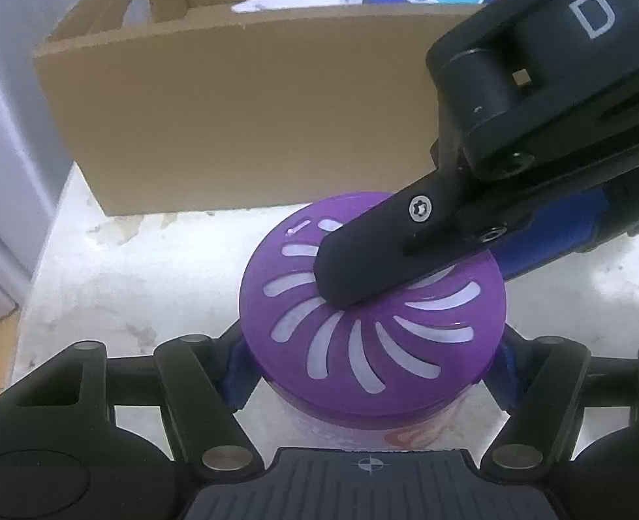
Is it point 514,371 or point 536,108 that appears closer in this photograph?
point 536,108

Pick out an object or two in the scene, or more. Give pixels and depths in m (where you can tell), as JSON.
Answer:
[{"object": "purple air freshener", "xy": [372, 314], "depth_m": 0.117}, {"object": "cardboard box", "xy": [254, 138]}]

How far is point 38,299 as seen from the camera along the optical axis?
0.27m

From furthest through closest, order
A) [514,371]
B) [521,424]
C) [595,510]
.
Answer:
1. [514,371]
2. [521,424]
3. [595,510]

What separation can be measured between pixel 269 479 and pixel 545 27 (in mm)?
74

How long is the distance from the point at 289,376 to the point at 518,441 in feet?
0.19

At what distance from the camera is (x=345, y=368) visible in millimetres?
111

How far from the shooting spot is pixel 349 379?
0.359 ft

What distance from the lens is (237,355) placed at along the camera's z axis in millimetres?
119

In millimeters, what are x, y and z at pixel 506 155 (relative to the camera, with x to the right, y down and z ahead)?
(26, -15, 64)

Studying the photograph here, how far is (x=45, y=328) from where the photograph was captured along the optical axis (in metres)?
0.26

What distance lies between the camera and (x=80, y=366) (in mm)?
89

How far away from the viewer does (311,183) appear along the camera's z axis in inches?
11.43

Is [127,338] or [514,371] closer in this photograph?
[514,371]

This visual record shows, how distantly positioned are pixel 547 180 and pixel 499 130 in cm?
1.7

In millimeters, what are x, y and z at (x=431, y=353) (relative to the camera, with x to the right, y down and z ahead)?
(25, 22, 110)

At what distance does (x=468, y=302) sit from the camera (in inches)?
4.54

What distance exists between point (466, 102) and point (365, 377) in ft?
0.22
